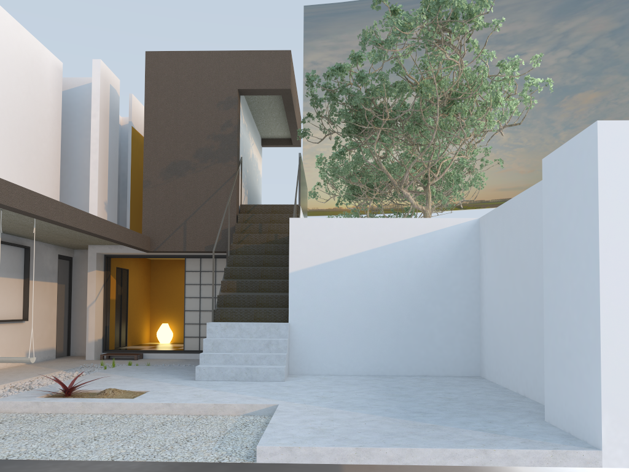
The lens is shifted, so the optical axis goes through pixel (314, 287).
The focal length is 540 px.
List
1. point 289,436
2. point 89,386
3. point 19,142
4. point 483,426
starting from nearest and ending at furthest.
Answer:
point 289,436, point 483,426, point 89,386, point 19,142

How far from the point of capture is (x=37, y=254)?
980 cm

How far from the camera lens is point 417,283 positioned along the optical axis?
7.73 metres

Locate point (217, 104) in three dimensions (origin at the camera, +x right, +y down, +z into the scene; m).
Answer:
(-1.81, -3.41, 10.09)

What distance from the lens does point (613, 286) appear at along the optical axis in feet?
12.1

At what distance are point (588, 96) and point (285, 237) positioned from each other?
1480 centimetres

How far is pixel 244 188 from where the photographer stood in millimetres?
10982

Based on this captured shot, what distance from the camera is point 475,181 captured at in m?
15.1

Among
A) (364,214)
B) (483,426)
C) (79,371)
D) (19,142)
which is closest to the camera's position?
(483,426)

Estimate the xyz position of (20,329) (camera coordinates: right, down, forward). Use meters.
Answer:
(-5.02, 0.73, 9.27)

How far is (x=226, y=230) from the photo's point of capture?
999 cm

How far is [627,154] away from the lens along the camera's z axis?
12.2ft

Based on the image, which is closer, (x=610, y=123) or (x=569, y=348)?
(x=610, y=123)

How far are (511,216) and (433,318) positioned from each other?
6.37ft

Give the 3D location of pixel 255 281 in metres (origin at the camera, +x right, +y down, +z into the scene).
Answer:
(-0.92, -0.10, 8.49)

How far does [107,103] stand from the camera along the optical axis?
10826mm

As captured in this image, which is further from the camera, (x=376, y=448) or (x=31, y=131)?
(x=31, y=131)

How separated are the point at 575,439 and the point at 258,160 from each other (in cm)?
1049

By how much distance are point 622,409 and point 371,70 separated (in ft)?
68.2

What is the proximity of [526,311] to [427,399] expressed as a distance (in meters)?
1.45

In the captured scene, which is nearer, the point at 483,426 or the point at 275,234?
the point at 483,426

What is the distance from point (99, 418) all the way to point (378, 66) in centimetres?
2026

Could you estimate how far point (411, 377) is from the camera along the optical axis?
7517 mm
